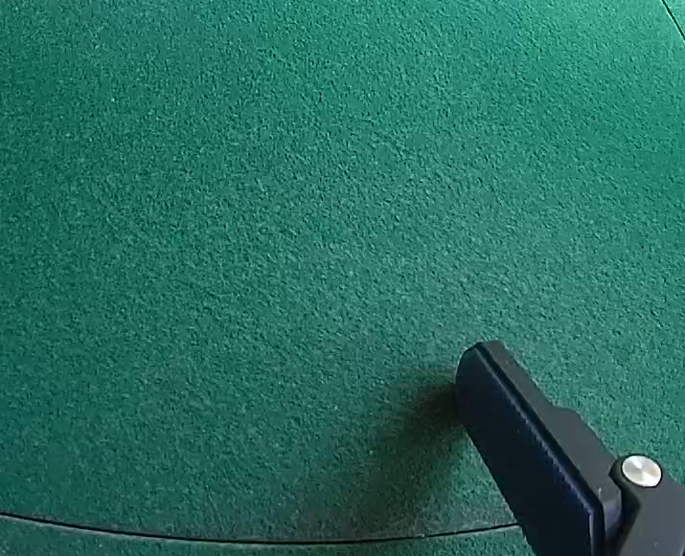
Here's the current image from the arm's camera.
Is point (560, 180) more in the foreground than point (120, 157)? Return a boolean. False
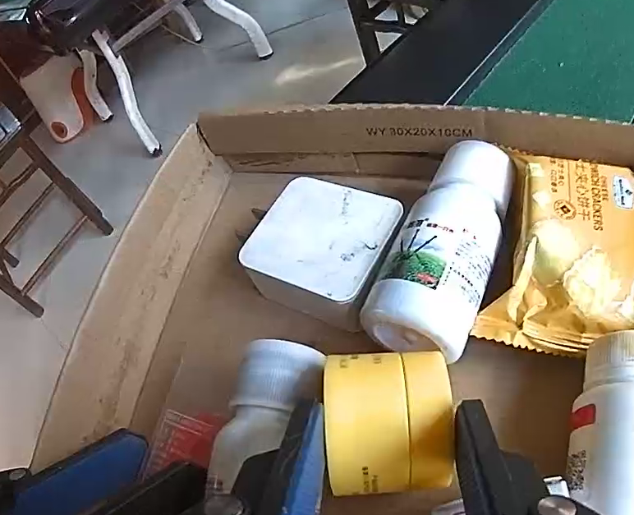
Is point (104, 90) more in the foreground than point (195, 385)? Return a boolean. False
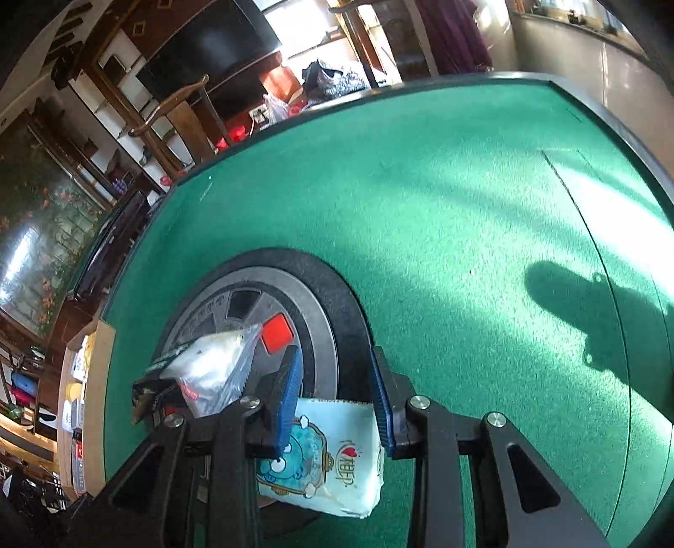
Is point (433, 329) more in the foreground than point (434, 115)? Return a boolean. True
